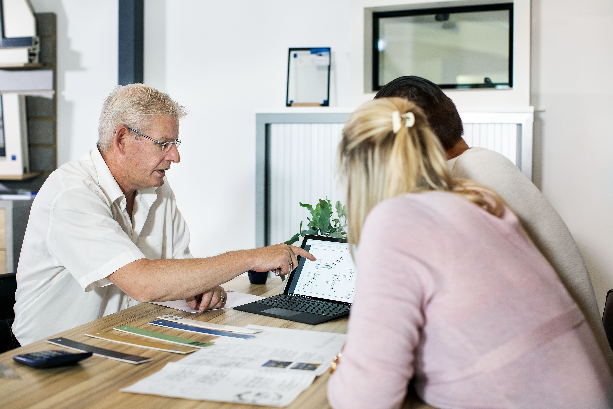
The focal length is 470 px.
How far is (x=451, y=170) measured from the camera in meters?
1.19

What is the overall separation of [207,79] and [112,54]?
78cm

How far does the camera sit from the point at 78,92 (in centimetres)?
340

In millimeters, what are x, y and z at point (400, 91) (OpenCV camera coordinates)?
(252, -303, 1254)

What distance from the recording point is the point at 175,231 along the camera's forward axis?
1878 mm

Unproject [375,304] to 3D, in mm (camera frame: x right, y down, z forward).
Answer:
(99, 142, 668)

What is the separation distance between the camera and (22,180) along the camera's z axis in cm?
349

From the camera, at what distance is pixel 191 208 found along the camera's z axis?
323cm

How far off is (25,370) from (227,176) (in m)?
2.31

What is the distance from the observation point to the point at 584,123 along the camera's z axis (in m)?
2.53

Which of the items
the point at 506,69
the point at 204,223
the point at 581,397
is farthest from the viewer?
the point at 204,223

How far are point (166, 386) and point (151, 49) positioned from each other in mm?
2916

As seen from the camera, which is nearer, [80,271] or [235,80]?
[80,271]

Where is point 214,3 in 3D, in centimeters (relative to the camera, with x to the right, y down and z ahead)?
(-61, -133, 310)

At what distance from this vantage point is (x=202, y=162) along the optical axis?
3.18m

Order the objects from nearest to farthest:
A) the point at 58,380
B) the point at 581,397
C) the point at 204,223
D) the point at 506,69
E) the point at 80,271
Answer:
the point at 581,397
the point at 58,380
the point at 80,271
the point at 506,69
the point at 204,223

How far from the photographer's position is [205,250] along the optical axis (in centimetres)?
321

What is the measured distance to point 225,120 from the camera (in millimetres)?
3115

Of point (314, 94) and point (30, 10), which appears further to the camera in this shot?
point (30, 10)

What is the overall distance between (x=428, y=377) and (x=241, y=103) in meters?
2.59

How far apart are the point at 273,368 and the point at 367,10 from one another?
7.81 feet

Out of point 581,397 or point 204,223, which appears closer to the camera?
point 581,397

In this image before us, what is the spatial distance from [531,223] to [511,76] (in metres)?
1.84
